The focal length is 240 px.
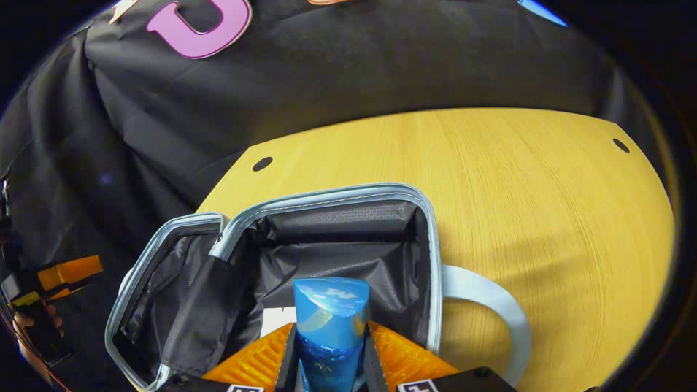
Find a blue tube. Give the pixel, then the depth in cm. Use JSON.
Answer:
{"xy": [328, 344], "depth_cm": 9.4}

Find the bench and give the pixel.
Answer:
(552,198)

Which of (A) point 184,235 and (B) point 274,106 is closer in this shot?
(A) point 184,235

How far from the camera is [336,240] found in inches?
10.02

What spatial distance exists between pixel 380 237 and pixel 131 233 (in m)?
0.841

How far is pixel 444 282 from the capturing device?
174 millimetres

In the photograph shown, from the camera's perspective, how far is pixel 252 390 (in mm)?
50

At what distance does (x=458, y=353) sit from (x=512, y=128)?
18.00 inches

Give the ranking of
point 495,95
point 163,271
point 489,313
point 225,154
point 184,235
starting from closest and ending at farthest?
point 489,313 < point 163,271 < point 184,235 < point 495,95 < point 225,154

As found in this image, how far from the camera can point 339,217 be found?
0.773 feet

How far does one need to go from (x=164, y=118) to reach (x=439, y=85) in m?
0.751

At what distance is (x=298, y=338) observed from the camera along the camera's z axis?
0.105m

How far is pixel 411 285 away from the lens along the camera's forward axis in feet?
0.638

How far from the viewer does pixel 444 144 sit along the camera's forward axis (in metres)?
0.373

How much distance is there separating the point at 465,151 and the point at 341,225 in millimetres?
257

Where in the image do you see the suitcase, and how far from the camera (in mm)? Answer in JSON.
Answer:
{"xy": [326, 249], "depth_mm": 257}

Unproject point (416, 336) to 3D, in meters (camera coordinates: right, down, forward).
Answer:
(0.051, 0.108, 0.130)

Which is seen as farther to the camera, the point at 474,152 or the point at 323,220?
the point at 474,152

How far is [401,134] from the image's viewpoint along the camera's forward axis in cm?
43.3

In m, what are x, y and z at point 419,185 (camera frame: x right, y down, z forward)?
(0.098, -0.018, 0.314)
